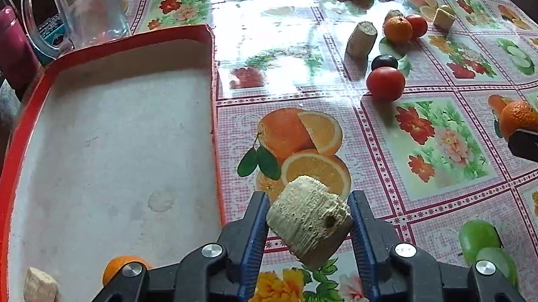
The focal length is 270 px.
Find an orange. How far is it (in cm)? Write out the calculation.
Pixel: (329, 170)
Opposite edges: (283, 164), (350, 180)
Size in the image = √((350 − 283)² + (180 − 164)²) = 69 px
Real size ≈ 4.9 cm
Distance = focal length × real size ÷ size in the image = 270 × 4.9 ÷ 69 = 19.2 cm
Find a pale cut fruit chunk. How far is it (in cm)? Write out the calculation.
Pixel: (310, 218)
Opposite edges: (282, 191), (338, 247)
Size in the image = √((338 − 282)² + (247 − 191)²) = 79 px
Real size ≈ 3.1 cm
Distance = focal length × real size ÷ size in the image = 270 × 3.1 ÷ 79 = 10.6 cm
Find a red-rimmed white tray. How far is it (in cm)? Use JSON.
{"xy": [110, 170], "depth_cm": 17.1}
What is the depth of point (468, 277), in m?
0.065
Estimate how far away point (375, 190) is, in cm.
18.6
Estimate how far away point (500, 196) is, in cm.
18.7
